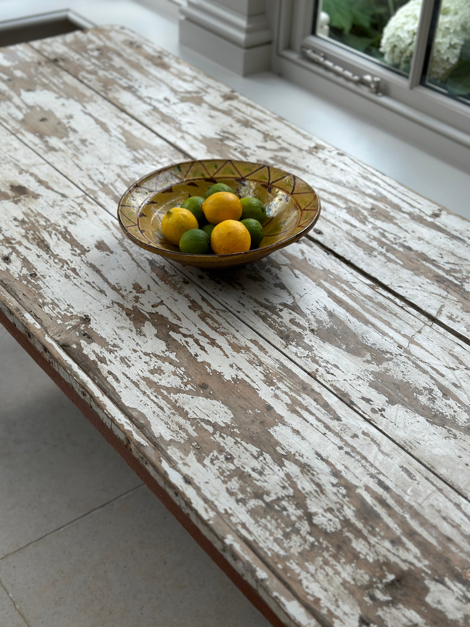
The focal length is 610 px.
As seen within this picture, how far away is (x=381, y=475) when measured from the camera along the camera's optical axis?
0.73 metres

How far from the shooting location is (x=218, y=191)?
40.8 inches

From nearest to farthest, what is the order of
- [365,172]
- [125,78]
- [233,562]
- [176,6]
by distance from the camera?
[233,562]
[365,172]
[125,78]
[176,6]

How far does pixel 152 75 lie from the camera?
5.32 ft

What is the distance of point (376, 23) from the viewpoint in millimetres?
1692

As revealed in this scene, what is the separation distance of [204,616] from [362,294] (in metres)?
0.70

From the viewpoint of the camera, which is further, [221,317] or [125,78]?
[125,78]

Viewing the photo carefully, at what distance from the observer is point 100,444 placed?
5.02 ft

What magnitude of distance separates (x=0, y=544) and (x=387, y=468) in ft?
3.04

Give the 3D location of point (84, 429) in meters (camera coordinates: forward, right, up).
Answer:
(1.57, -0.38, -0.30)

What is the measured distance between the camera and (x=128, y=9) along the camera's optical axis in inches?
92.1

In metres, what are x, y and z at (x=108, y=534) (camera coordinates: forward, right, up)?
(1.33, -0.27, -0.48)

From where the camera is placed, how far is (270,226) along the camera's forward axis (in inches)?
41.2

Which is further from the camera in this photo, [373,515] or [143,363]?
[143,363]

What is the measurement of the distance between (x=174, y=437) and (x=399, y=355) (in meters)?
0.35

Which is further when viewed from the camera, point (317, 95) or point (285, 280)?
point (317, 95)

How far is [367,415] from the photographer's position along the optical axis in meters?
0.79

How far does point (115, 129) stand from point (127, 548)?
924mm

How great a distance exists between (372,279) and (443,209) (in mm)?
278

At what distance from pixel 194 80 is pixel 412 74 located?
0.56 metres

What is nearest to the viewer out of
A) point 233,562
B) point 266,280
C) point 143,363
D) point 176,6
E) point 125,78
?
point 233,562

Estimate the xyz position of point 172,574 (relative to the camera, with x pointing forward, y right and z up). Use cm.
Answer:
(125, -13, -53)

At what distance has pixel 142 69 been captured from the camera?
165cm
